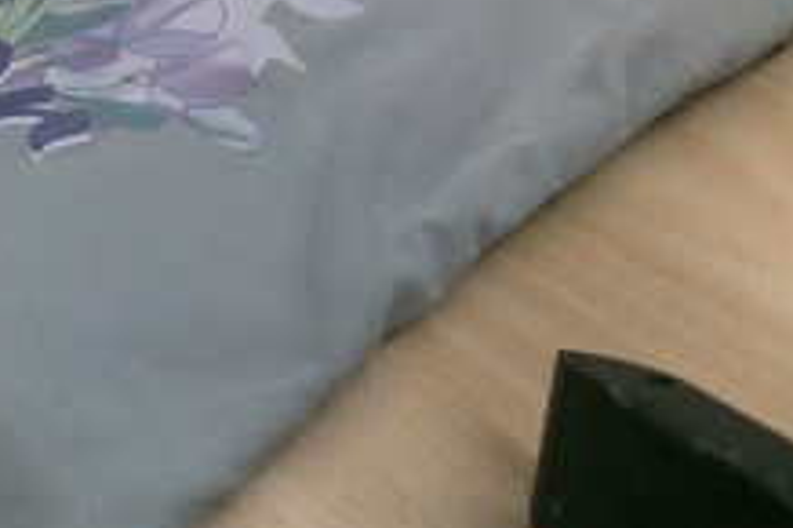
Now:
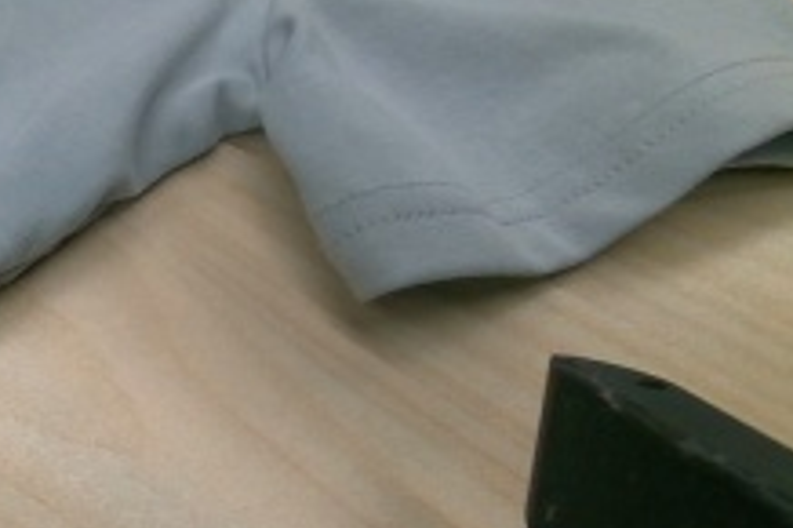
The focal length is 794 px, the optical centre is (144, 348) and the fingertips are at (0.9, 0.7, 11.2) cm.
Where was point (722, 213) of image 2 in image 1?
out of view
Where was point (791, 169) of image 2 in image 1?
out of view
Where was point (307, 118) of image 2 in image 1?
out of view
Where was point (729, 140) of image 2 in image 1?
out of view
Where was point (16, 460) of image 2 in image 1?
[717, 280]
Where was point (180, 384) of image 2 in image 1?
out of view
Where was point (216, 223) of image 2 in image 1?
out of view
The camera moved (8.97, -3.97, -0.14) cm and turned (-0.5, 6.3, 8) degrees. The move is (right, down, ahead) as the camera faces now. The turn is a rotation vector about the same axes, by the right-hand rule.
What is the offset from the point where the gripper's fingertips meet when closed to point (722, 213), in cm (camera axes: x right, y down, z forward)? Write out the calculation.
Match in image 1: out of view, so can't triangulate
Depth by eye: about 15.2 cm
Right of the camera = (x - centre x) * depth / focal length = (722 - 144) * 15.2 / 794 = 11.1 cm
Down from the camera = (y - centre y) * depth / focal length = (213 - 348) * 15.2 / 794 = -2.6 cm
Offset = (right, down, depth) - fingertips = (11.1, -2.6, 15.2) - (0.9, 0.7, 11.2) = (10.2, -3.3, 4.0) cm
Between the fingers? no
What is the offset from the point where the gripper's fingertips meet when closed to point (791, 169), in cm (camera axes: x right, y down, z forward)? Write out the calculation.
Match in image 1: out of view, so can't triangulate
Depth by eye: about 15.8 cm
Right of the camera = (x - centre x) * depth / focal length = (791 - 144) * 15.8 / 794 = 12.9 cm
Down from the camera = (y - centre y) * depth / focal length = (169 - 348) * 15.8 / 794 = -3.6 cm
Offset = (right, down, depth) - fingertips = (12.9, -3.6, 15.8) - (0.9, 0.7, 11.2) = (12.0, -4.3, 4.6) cm
Between the fingers? no
